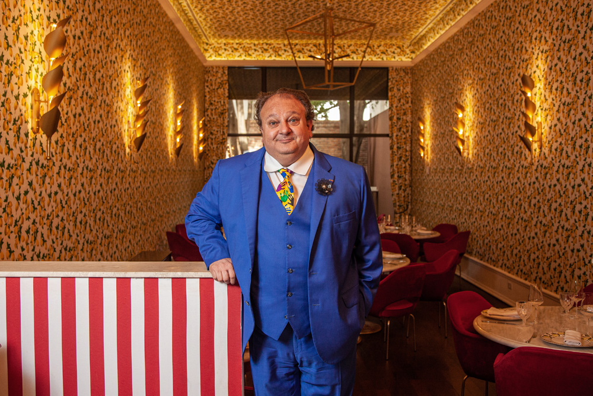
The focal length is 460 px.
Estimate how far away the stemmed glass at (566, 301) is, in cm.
250.8
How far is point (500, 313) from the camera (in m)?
2.549
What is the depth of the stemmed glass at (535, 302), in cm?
247.7
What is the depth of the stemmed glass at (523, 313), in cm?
242.6
